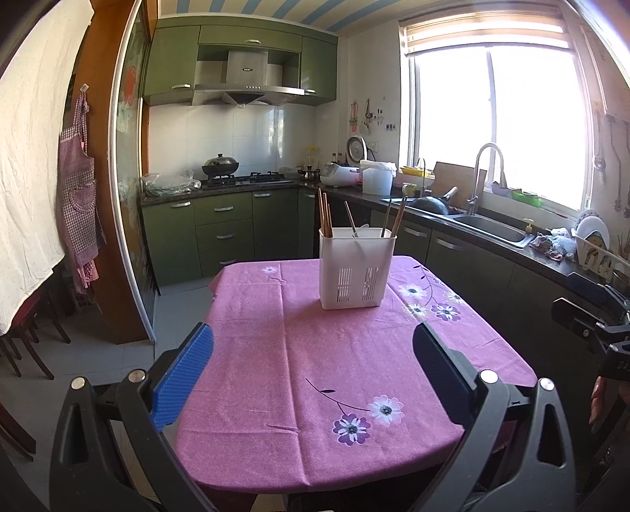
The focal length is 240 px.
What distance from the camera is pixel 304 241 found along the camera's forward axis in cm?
208.4

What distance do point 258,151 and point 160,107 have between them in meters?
1.121

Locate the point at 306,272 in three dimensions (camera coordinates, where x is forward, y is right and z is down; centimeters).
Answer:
(65.5, -1.5, 3.7)

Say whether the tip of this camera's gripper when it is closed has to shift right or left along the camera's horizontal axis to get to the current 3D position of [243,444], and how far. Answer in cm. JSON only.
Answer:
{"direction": "left", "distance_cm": 8.4}

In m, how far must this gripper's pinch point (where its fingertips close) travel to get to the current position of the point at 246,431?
0.228

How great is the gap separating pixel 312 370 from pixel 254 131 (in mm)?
2376

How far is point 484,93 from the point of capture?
100.9 cm

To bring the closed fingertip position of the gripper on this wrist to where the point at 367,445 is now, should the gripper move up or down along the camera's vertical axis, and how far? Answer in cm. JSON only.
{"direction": "down", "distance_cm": 19.3}

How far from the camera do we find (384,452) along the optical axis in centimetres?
21.3

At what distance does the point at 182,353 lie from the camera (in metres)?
0.084

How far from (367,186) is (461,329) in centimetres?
125.6

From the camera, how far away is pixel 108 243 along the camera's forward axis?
3.084 ft

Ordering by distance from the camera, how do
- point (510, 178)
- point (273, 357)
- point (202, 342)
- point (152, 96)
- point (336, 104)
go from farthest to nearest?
point (336, 104) > point (152, 96) > point (510, 178) > point (273, 357) > point (202, 342)

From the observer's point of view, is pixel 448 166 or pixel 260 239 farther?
pixel 260 239

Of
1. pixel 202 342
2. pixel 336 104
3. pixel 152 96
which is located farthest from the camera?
pixel 336 104

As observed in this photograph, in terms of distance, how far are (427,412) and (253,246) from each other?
6.244 ft

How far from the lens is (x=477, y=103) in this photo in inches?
42.84

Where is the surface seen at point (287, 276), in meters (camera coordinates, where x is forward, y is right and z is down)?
(0.630, -0.066, 0.046)

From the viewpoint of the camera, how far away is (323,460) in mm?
208

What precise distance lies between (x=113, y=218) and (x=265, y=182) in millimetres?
1292

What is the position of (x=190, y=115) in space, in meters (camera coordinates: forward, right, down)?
(1.763, -1.139, -1.328)

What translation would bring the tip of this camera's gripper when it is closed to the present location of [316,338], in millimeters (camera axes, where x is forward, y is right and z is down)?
(288, 7, 108)

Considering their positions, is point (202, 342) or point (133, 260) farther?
point (133, 260)

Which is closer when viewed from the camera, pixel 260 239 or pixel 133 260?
pixel 133 260

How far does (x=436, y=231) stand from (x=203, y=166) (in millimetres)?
1766

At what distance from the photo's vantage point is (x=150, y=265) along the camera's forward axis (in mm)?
1647

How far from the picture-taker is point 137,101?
1.175m
